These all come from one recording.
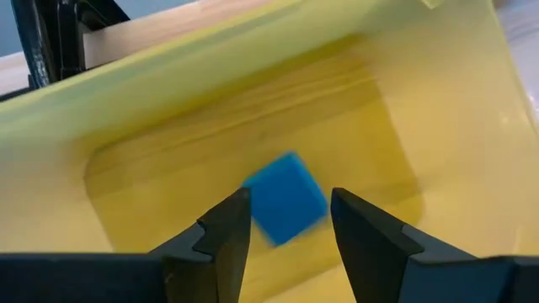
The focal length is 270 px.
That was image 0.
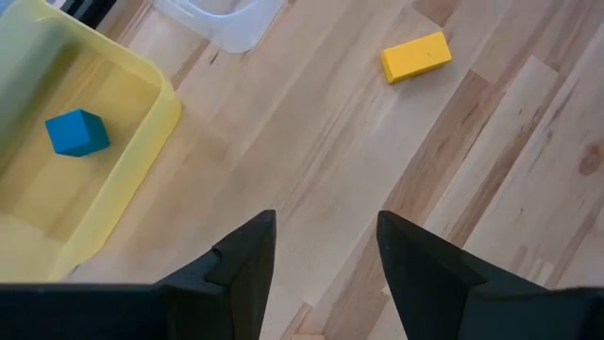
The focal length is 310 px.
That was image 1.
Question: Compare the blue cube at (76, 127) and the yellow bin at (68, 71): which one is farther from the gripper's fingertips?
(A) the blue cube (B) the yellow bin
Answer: (B)

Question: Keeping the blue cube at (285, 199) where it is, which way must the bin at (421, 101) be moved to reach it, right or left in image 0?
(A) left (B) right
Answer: (A)

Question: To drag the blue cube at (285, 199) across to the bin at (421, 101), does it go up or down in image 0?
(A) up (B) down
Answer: (A)

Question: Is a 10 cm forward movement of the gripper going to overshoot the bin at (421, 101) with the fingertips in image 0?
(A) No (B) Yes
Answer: (B)

